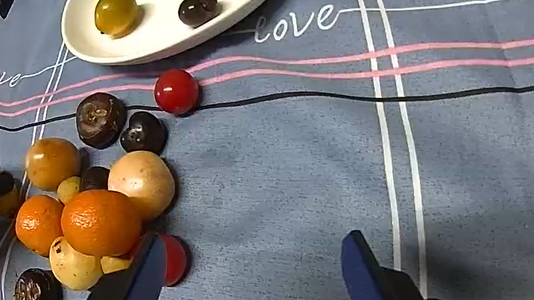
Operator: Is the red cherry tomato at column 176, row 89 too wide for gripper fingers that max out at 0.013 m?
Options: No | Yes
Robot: Yes
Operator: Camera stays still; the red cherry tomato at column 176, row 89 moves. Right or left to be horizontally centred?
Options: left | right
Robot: right
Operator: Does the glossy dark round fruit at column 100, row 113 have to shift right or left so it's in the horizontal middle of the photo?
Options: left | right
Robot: right
